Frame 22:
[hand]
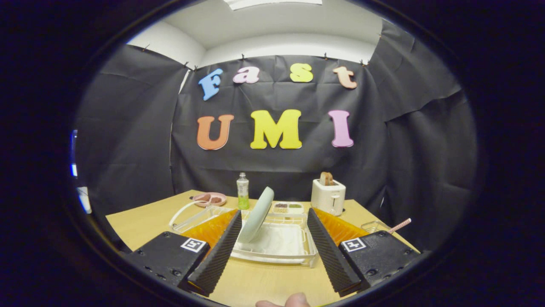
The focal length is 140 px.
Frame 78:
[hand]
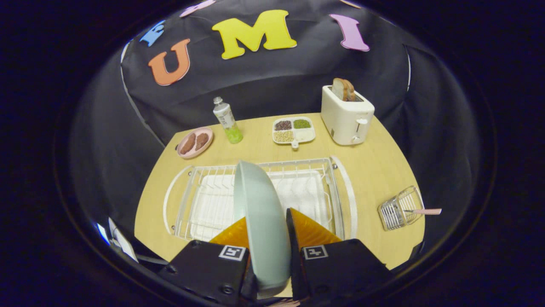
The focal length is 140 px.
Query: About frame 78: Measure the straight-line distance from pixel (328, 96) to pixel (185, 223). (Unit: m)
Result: 0.690 meters
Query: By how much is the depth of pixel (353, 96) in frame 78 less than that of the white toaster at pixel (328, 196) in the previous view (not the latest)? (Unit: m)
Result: 0.187 meters
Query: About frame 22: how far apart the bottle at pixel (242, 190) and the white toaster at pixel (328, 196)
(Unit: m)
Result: 0.407 meters
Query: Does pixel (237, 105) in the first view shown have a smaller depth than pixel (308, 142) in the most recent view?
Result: no
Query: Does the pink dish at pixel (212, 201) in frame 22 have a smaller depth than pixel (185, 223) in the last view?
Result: no
